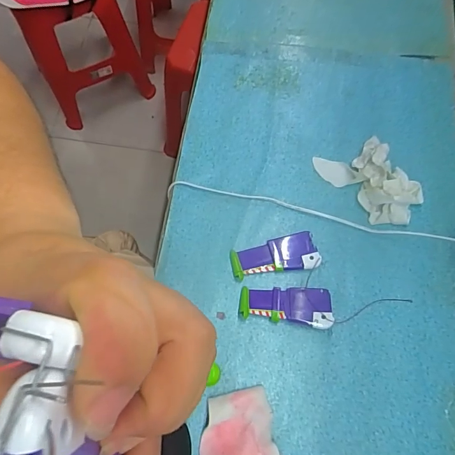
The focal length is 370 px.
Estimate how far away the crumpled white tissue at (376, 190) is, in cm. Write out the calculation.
Endpoints: (312, 158), (423, 202)
Physical size ~ 17.1 cm
Apparent size = sqrt((423 - 312)**2 + (202 - 158)**2) = 119 px
Depth = focal length * physical size / apparent size = 370 * 17.1 / 119 = 53.2 cm
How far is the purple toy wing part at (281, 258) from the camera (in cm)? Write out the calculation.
Endpoints: (231, 269), (317, 248)
Physical size ~ 12.1 cm
Apparent size = sqrt((317 - 231)**2 + (269 - 248)**2) = 89 px
Depth = focal length * physical size / apparent size = 370 * 12.1 / 89 = 50.3 cm
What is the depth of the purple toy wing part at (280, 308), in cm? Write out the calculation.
Endpoints: (239, 304), (332, 309)
Physical size ~ 12.2 cm
Apparent size = sqrt((332 - 239)**2 + (309 - 304)**2) = 93 px
Depth = focal length * physical size / apparent size = 370 * 12.2 / 93 = 48.5 cm
